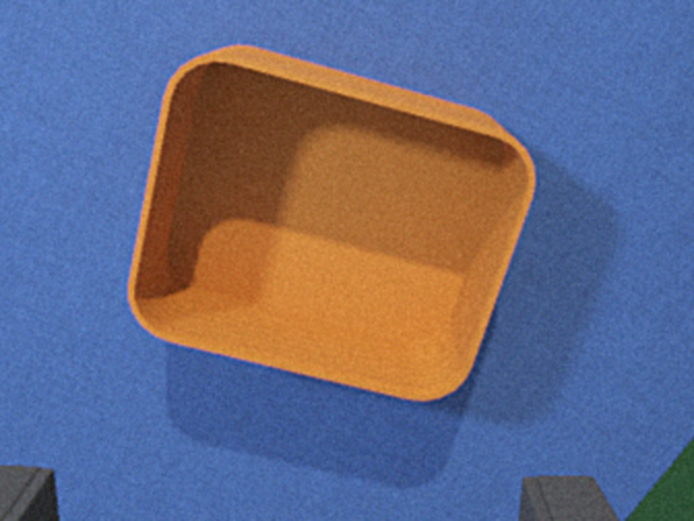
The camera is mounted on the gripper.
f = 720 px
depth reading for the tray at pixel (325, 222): 0.27 m
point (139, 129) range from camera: 0.26 m
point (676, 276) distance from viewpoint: 0.28 m
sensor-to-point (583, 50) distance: 0.25 m
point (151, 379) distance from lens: 0.30 m
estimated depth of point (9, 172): 0.27 m
